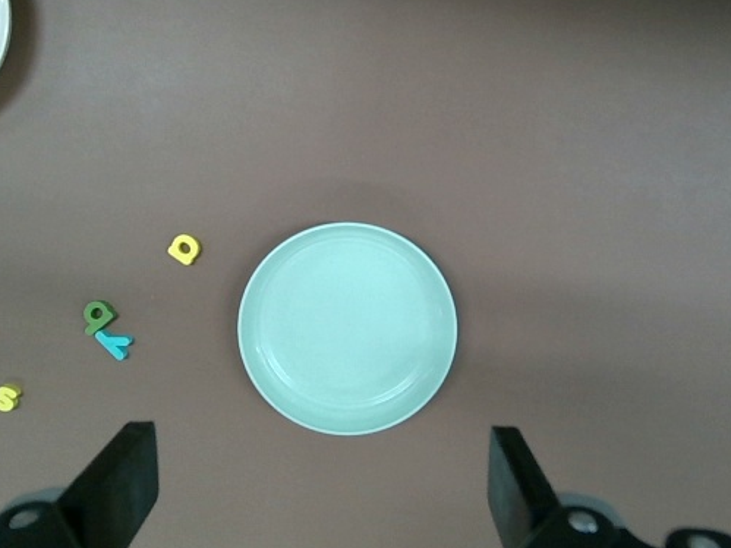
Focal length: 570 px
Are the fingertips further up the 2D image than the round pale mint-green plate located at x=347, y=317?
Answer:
No.
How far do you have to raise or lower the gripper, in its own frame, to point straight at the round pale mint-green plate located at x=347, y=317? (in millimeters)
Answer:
63 millimeters down.
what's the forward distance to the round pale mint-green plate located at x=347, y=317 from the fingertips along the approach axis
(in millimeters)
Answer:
367 millimeters.
